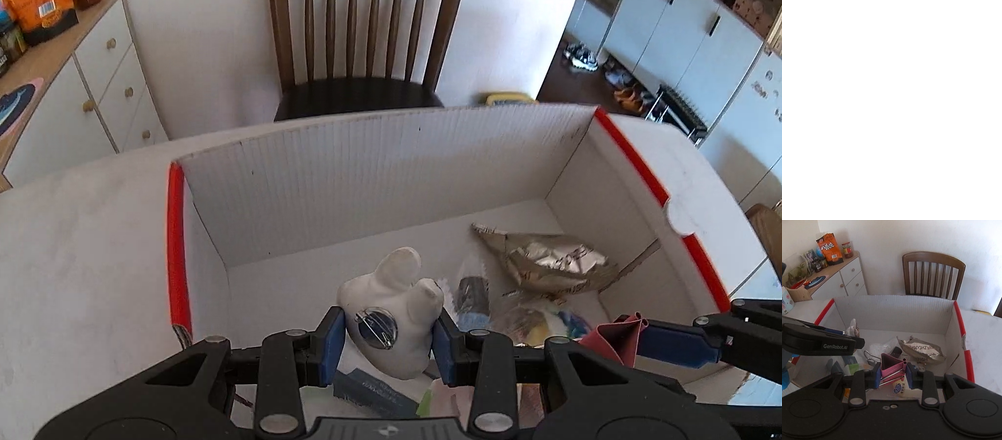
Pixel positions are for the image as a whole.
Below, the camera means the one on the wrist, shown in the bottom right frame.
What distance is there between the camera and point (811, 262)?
697 millimetres

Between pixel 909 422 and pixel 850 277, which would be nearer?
pixel 909 422

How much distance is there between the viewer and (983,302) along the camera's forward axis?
93.2 centimetres

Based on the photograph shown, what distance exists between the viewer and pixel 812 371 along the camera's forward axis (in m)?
0.208

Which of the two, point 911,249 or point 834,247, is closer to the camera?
point 834,247

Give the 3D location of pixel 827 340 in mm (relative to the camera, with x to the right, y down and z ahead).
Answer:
(-61, 10, 107)

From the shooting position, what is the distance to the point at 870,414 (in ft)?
0.152

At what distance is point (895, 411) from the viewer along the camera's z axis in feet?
0.161

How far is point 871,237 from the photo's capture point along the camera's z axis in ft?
2.519

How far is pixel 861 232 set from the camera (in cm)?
74.0

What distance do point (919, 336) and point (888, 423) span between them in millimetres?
278

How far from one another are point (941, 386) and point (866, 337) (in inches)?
10.34

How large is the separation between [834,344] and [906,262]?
0.883 m

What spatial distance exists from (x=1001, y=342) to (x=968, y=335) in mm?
122

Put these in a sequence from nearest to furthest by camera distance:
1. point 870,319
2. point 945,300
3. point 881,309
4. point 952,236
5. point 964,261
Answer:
point 945,300, point 881,309, point 870,319, point 952,236, point 964,261

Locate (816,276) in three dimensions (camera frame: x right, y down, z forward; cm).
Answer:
(-50.2, -36.2, 68.1)

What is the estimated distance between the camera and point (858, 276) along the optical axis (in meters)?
0.944
